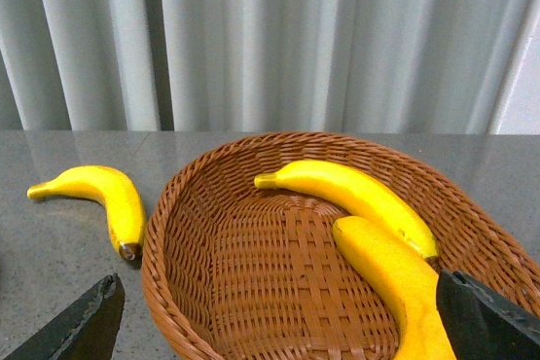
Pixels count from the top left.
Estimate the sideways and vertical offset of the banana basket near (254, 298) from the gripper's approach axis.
right 5 millimeters; down 146 millimeters

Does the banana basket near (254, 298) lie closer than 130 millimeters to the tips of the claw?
no

